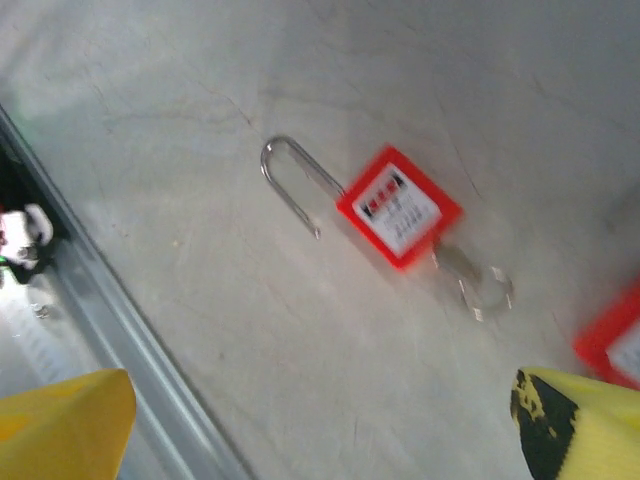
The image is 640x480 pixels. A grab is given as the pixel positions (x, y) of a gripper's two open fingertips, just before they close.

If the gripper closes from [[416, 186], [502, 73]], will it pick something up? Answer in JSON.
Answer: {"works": false, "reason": "finger_hits_object"}

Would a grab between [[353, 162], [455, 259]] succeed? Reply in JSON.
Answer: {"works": true}

